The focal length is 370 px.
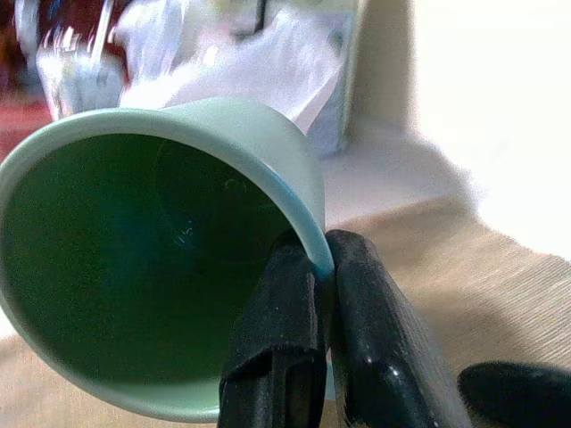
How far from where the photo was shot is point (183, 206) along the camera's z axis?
13.6 centimetres

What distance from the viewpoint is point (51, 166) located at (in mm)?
71

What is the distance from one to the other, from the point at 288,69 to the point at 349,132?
20.9cm

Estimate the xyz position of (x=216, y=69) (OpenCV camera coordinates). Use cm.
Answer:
(-3.8, -7.8, 18.9)

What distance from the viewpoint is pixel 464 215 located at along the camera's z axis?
11.01 inches

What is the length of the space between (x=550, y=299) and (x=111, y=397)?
0.737ft

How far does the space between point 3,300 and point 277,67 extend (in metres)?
0.182

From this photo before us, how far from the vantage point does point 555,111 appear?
236 millimetres

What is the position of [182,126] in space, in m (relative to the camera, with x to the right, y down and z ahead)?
(-0.017, -0.015, 0.059)

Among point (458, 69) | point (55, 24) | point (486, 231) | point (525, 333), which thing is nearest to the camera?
point (525, 333)

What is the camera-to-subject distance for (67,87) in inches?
7.91

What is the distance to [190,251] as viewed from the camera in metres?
0.139

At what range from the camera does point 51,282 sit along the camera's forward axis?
0.280ft

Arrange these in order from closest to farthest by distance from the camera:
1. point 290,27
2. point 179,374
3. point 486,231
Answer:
point 179,374 < point 290,27 < point 486,231

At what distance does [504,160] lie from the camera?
272mm

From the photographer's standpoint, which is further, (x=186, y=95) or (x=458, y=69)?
(x=458, y=69)

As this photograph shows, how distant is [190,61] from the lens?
241mm

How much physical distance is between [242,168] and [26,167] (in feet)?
0.130

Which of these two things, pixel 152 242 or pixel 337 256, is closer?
pixel 337 256

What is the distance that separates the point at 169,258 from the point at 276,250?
74mm

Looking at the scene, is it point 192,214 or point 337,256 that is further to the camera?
point 192,214

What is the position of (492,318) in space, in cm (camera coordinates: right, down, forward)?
(10.9, 5.5, 19.2)
